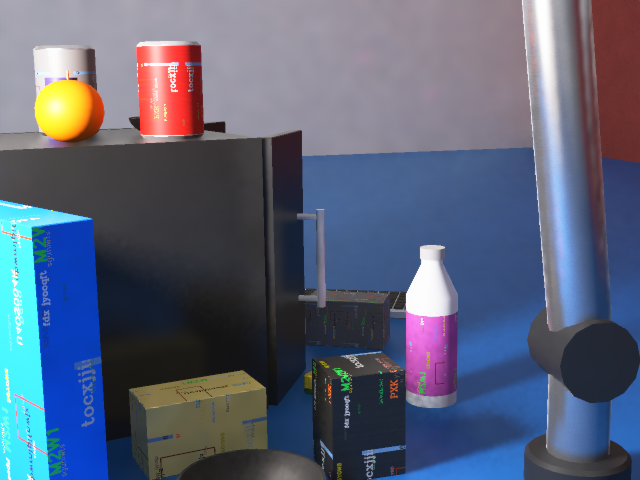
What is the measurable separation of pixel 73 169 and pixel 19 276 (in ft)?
0.77

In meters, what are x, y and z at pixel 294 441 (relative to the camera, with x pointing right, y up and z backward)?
(-0.028, -0.223, -1.004)

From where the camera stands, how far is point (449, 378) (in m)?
1.10

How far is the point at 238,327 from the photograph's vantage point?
3.500ft

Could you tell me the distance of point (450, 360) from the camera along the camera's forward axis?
1.09 metres

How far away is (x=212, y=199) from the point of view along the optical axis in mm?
1027

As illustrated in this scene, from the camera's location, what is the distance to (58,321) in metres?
0.74

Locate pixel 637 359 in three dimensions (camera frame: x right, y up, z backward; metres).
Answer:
(0.291, -0.109, -0.831)

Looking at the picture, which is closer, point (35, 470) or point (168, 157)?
point (35, 470)

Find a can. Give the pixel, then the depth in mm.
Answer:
(170, 89), 1025 mm

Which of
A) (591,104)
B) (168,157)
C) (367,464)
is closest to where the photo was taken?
(591,104)

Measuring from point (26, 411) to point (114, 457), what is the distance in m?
0.23

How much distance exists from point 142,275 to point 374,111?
3.61 metres

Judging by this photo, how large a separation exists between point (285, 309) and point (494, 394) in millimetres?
284

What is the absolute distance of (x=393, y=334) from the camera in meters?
1.41

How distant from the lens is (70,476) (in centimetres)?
76.2

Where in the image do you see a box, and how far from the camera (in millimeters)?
(359, 416), 892 millimeters

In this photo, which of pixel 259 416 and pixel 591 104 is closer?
pixel 591 104

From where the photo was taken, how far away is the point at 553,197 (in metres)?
0.82
